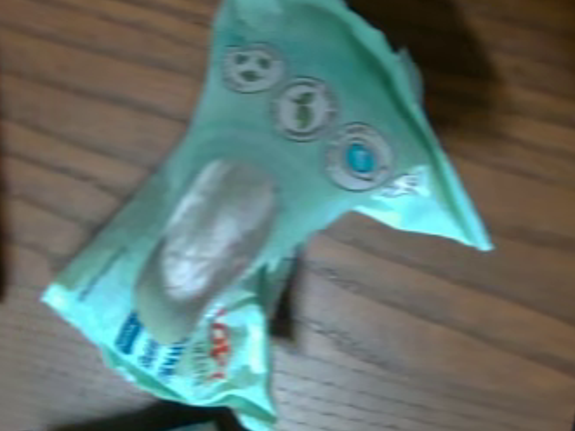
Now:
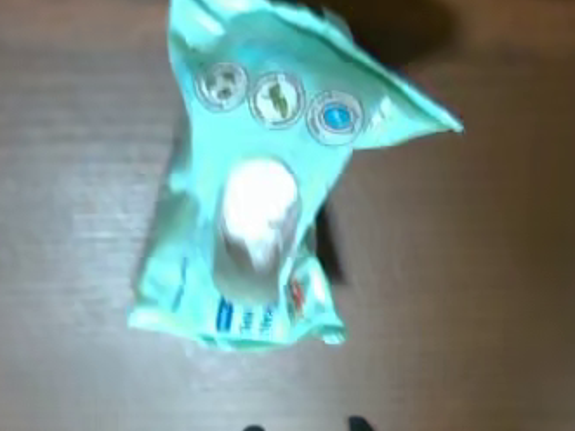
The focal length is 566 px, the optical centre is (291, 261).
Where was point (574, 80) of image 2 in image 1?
out of view
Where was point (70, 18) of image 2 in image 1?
[468, 357]
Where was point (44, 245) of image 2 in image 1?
out of view
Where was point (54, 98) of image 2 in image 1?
[420, 410]
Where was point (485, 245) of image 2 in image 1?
out of view
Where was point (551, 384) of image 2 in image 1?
out of view
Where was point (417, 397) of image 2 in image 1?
out of view
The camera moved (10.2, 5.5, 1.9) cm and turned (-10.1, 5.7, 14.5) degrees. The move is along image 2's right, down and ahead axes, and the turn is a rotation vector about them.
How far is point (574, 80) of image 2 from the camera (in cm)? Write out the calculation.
Match in image 1: out of view, so can't triangulate
Depth ≈ 18.2 cm
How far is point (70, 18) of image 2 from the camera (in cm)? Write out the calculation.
Match in image 1: (468, 357)
Lens distortion: small
Corrected for the turn = (468, 357) rotated by (10.1, -5.7, -14.5) degrees = (412, 217)
Shift in x = 412 - 70 = 342 px
Pixels from centre = 412 - 291 = 121 px
Depth = (focal length × move right - pixels from centre × move ahead) / shift = (566 × 10.2 - 121 × 1.9) / 342 = (5773.2 - 229.9) / 342 = 5543.3 / 342 = 16.2 cm
